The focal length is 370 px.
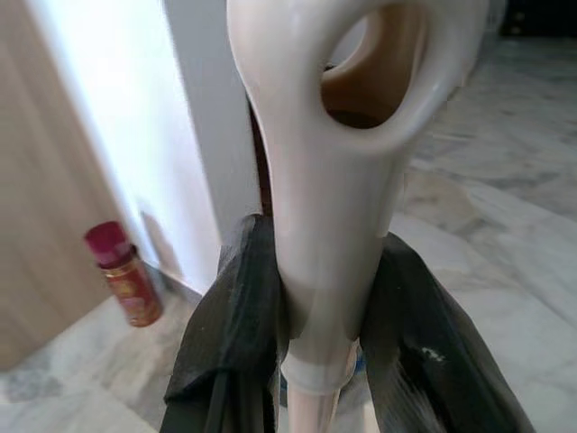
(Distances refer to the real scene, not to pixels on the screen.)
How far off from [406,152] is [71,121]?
1.046m

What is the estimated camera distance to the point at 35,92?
848 millimetres

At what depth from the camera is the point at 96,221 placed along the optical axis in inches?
41.01

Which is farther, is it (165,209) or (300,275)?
(165,209)

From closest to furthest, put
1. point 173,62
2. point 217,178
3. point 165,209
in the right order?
point 173,62 → point 217,178 → point 165,209

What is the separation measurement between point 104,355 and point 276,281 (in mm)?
1120

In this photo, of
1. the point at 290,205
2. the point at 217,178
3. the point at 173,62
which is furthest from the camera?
the point at 217,178

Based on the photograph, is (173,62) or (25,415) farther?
(25,415)

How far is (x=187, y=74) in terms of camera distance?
24.14 inches

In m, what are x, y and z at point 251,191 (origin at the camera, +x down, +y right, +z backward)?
(-0.054, -0.088, -0.866)

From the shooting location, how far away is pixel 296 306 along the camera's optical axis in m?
0.075

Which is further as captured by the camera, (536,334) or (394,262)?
(536,334)

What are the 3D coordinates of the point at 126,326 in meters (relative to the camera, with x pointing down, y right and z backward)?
(0.328, -0.477, -1.076)

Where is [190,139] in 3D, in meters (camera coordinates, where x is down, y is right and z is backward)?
(-0.140, -0.184, -0.686)

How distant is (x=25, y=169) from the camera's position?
86.6cm

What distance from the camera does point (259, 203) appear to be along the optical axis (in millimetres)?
903

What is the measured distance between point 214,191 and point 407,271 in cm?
71.9

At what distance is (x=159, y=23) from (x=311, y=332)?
0.608m

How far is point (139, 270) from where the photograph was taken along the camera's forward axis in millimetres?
988

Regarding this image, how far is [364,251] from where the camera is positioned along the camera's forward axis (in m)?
0.065

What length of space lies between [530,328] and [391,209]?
3.558ft

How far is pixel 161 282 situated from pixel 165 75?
0.752m

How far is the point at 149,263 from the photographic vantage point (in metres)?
1.176
